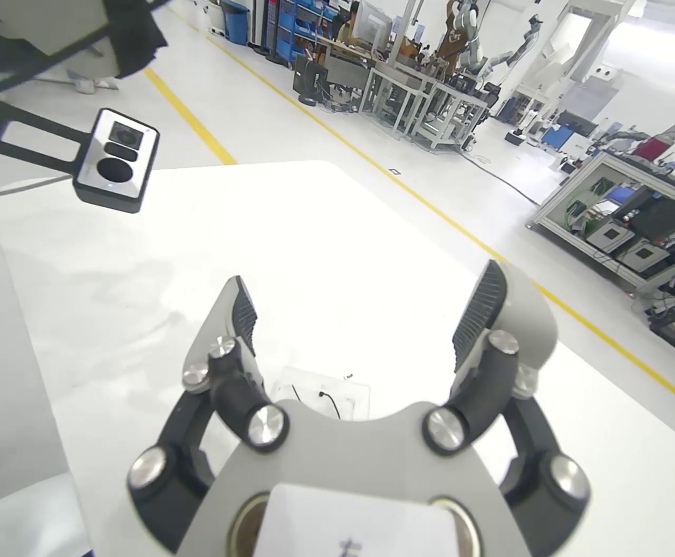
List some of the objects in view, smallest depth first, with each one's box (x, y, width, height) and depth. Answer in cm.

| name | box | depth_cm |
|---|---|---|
| clear plastic box | [271, 367, 99, 53] | 26.0 |
| metal frame workbench | [526, 151, 149, 144] | 226.5 |
| black computer tower | [293, 55, 34, 47] | 319.7 |
| computer monitor | [352, 1, 41, 50] | 336.7 |
| metal frame workbench | [359, 64, 69, 75] | 372.4 |
| metal frame workbench | [412, 81, 76, 68] | 376.9 |
| blue trash bin | [220, 0, 29, 45] | 382.9 |
| blue plastic bin | [279, 11, 15, 20] | 385.3 |
| blue plastic bin | [295, 20, 17, 17] | 386.2 |
| blue storage shelf | [266, 0, 72, 64] | 387.7 |
| blue plastic bin | [277, 39, 26, 23] | 406.4 |

